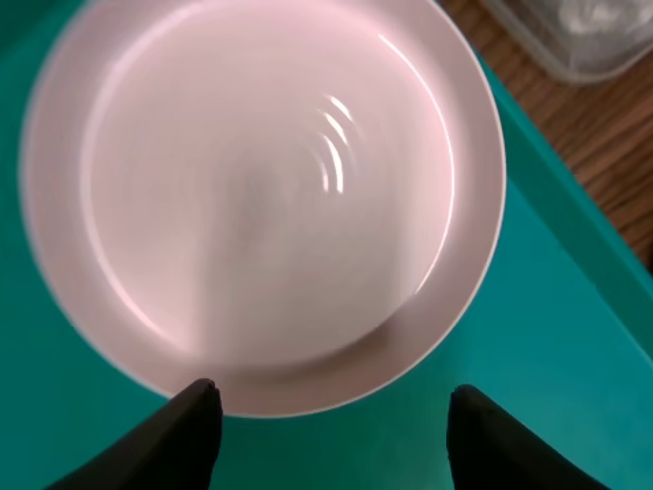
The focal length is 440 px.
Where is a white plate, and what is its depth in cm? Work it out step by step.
Pixel: (263, 147)
Edges: (25, 208), (502, 208)
Size in the image = 502 - 25 = 477 px
Actual size ≈ 19.0 cm
Distance = focal length × actual size / size in the image = 440 × 19.0 / 477 = 17.5 cm
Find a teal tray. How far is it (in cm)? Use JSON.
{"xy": [574, 342], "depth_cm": 19.4}
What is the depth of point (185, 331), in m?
0.185
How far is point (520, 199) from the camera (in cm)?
19.0
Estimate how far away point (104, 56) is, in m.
0.171
